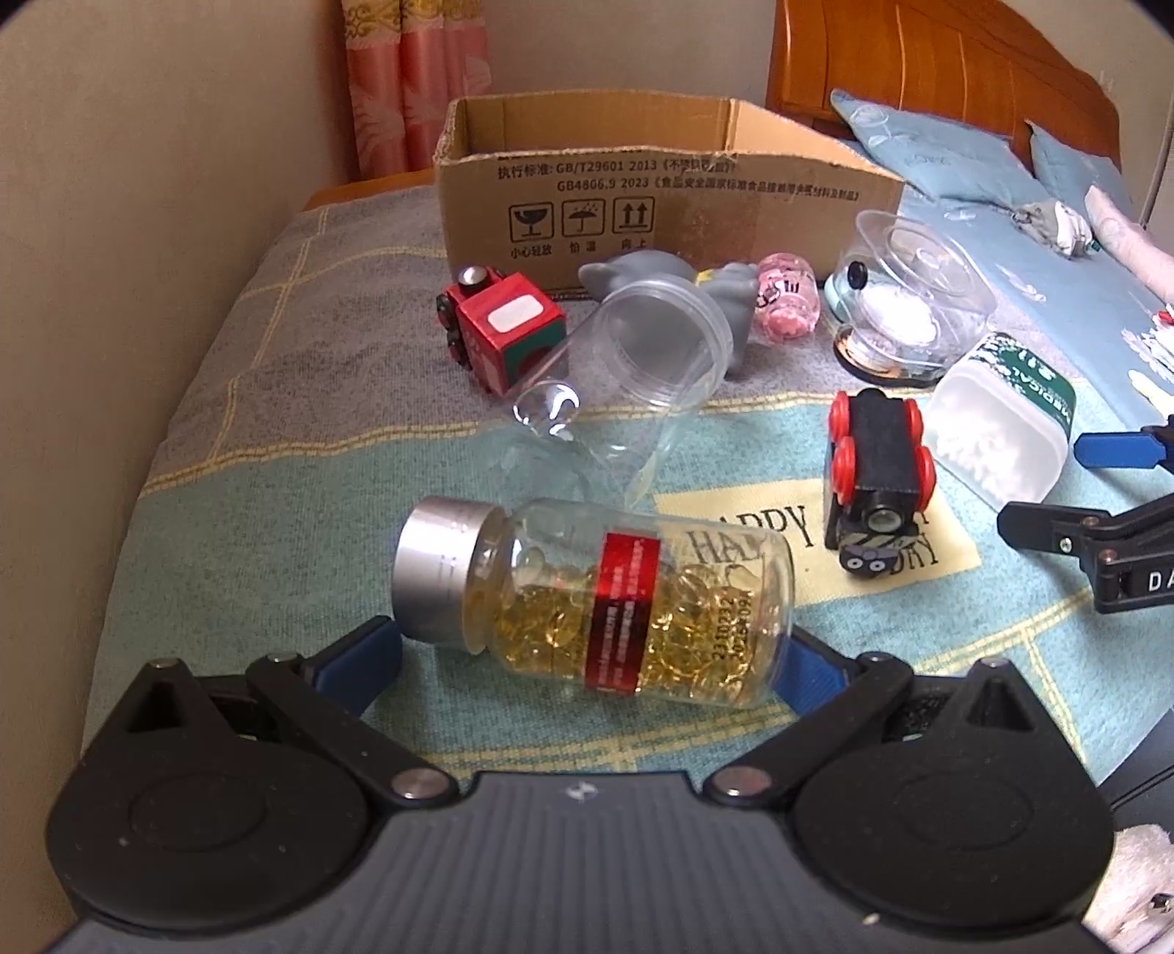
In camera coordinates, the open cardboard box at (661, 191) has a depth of 23 centimeters.
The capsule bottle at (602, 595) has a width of 4 centimeters.
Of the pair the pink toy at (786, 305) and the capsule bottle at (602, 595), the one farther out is the pink toy.
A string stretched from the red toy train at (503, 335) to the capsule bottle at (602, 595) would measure 10 centimeters.
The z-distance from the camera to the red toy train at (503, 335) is 17 centimeters.
